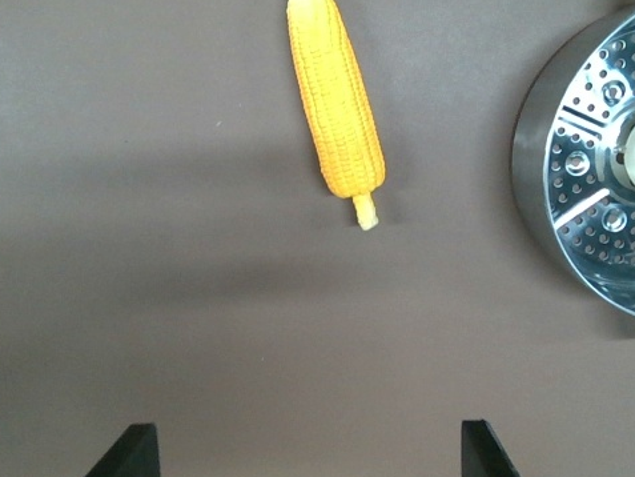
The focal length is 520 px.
distance camera to the spot at pixel (242, 84) - 42.1 cm
camera range to the spot at pixel (529, 321) - 45.4 cm
measured distance the spot at pixel (249, 199) to the spot at pixel (129, 459) - 32.6 cm
the spot at pixel (214, 103) range from camera - 42.7 cm
distant one of the spot at pixel (575, 233), the spot at pixel (129, 459) - the spot at pixel (575, 233)
